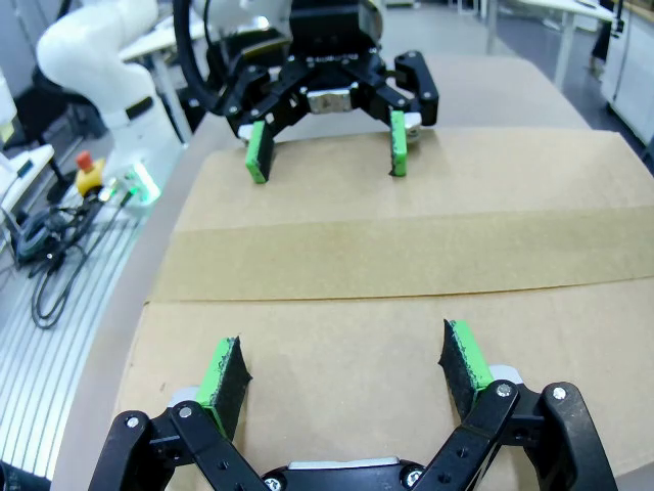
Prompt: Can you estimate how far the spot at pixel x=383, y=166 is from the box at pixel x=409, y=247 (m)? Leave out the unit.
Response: 0.07

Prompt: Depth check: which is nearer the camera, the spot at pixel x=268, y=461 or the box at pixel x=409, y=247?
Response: spot at pixel x=268, y=461

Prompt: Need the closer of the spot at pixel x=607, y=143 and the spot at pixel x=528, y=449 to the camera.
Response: spot at pixel x=528, y=449

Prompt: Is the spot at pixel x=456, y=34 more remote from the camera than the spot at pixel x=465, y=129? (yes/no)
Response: yes

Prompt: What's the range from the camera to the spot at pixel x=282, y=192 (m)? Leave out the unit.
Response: 0.23

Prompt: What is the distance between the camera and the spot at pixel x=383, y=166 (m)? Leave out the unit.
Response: 0.24

